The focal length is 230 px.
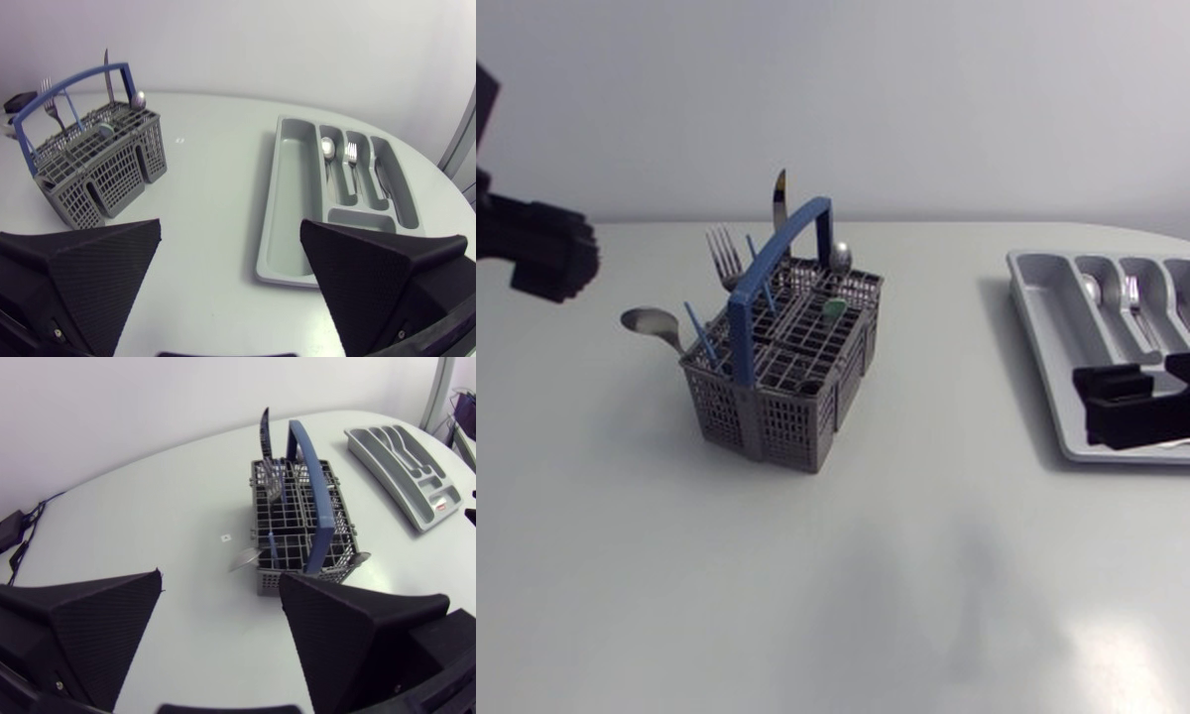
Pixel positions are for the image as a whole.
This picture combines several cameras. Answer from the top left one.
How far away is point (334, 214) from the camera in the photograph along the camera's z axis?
32.3cm

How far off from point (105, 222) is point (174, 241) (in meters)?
0.126

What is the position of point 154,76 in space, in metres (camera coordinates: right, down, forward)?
(-0.286, -0.349, 0.675)

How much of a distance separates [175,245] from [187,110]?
1.374 feet

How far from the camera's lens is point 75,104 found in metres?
0.656

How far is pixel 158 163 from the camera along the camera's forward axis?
388 mm

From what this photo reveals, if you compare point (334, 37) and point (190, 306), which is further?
point (334, 37)

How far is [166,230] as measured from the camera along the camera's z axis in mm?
329

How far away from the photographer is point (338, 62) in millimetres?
565

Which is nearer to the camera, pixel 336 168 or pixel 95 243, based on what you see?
pixel 95 243

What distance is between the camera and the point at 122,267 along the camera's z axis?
0.061 metres

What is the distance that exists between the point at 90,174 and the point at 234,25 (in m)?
0.549

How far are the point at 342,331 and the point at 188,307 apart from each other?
23.4 cm

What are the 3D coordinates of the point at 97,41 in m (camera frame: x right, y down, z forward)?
(-0.506, -0.490, 0.583)

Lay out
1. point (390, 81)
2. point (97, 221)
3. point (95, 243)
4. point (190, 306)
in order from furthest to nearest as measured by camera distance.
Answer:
point (390, 81)
point (97, 221)
point (190, 306)
point (95, 243)

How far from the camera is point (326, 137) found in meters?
0.484

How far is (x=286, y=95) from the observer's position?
0.671 m
